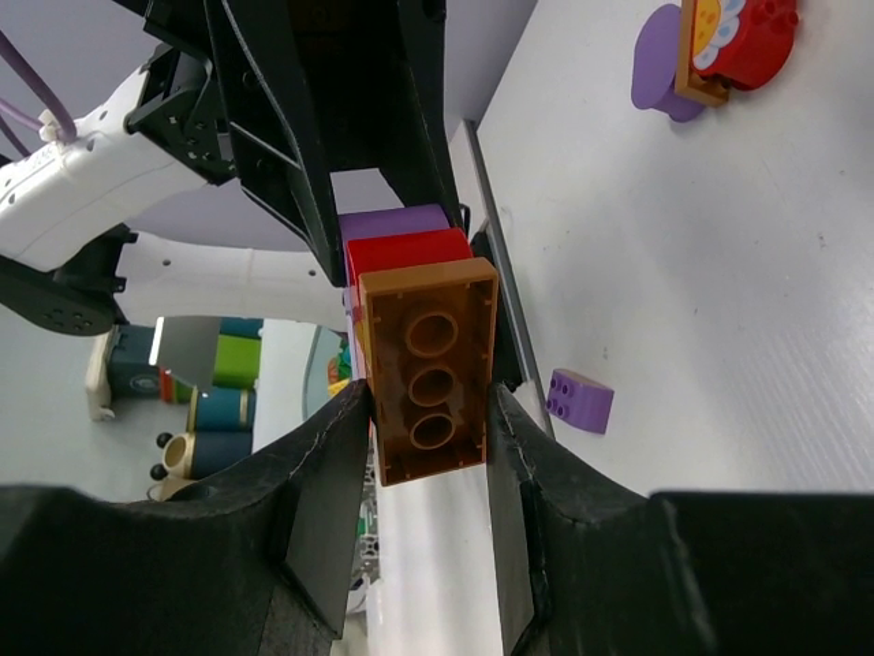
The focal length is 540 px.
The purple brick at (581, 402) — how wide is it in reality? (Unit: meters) Around 0.034m, I'd say.
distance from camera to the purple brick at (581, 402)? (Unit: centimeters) Estimated at 37.5cm.
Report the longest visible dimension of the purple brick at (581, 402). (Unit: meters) Around 0.048m, longest side.
